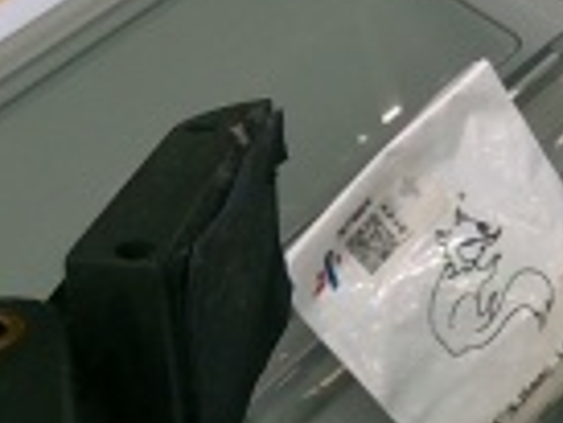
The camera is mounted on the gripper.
Q: Okay, the spot at 495,330 versus the spot at 182,203: which one's closer to the camera?
A: spot at 182,203
Q: How much distance separates the camera from the spot at 211,141 (m)? No need to be exact. Just the number.
A: 0.10
Q: Is the spot at 359,392 set back farther from the camera than the spot at 355,63?
A: no
